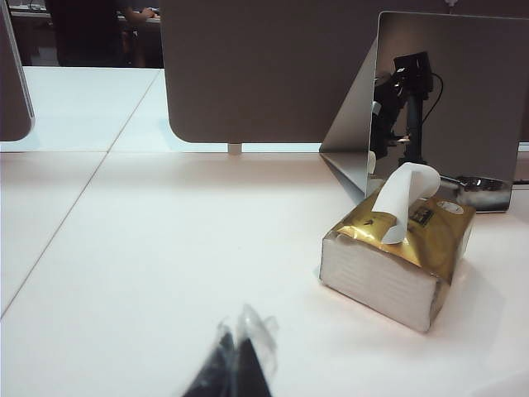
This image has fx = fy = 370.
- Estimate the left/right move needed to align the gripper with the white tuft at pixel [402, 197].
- Just about 113 millimetres to the right.
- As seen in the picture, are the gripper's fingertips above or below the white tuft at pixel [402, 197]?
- The gripper's fingertips appear below the white tuft at pixel [402, 197] in the picture.
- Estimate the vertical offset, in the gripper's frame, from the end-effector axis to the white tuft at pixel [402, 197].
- You'd move 65 millimetres down.
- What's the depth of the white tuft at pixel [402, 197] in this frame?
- Roughly 302 millimetres from the viewpoint.
